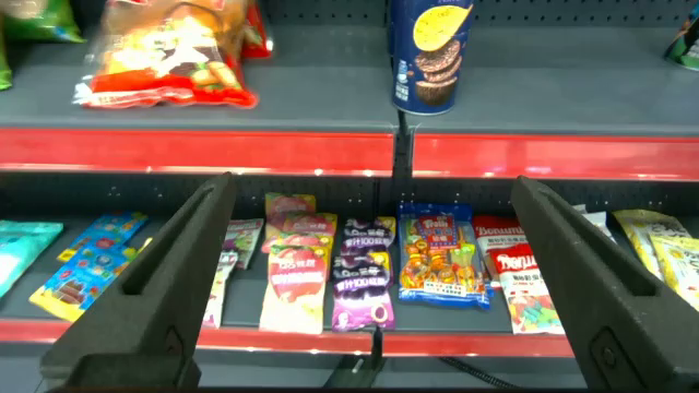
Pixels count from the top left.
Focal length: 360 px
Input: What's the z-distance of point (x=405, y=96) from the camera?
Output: 34.9 centimeters
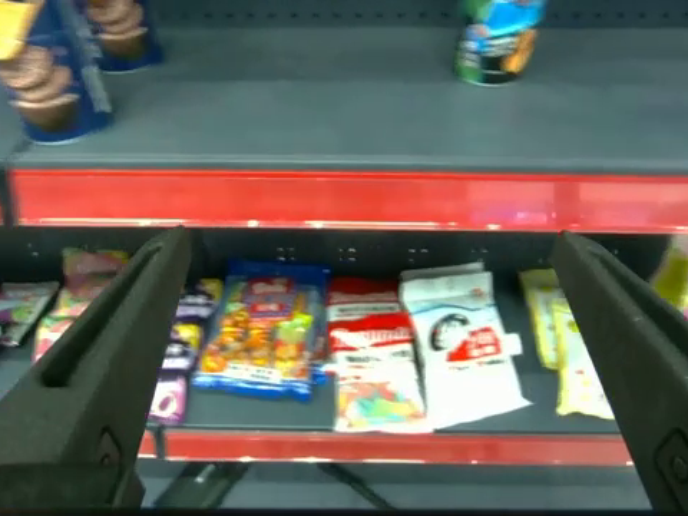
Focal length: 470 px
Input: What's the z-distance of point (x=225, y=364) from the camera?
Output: 65.2 centimeters
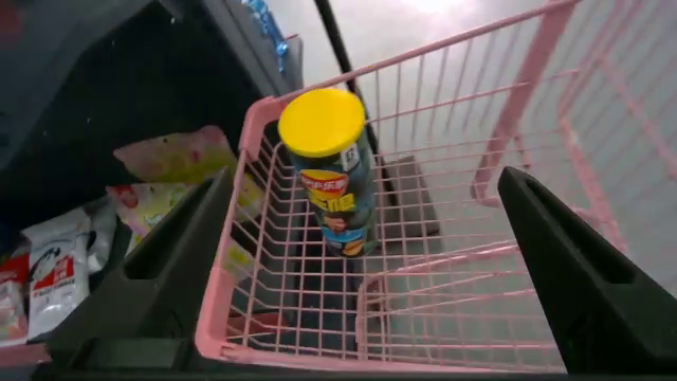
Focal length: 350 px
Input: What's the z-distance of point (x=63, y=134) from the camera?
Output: 60.5 centimeters
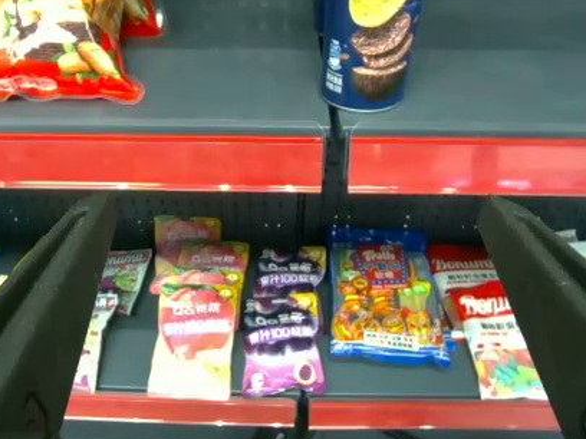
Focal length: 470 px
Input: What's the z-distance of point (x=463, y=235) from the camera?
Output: 82.8 centimeters
